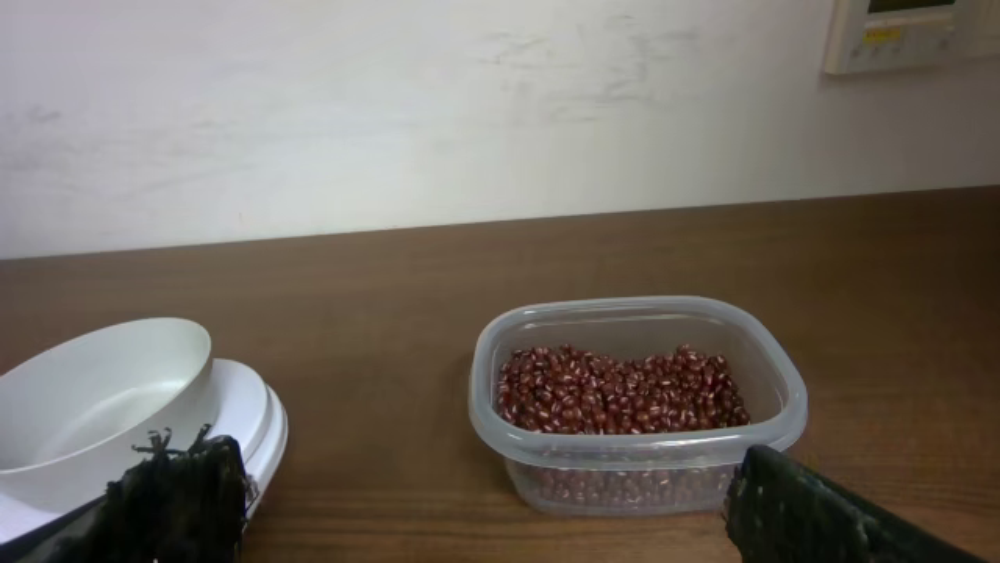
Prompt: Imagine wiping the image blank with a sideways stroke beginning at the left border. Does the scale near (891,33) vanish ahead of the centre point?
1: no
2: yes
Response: 1

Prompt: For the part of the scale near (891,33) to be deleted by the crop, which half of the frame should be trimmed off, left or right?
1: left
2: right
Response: 2

